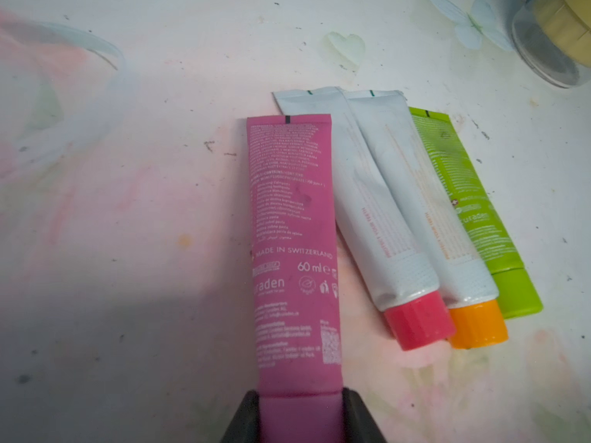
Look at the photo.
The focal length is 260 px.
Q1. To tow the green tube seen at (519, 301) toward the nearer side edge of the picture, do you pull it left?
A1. no

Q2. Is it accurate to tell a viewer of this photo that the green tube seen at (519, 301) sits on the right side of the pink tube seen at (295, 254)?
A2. yes

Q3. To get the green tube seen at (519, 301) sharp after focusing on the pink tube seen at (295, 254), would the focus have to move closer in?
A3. no

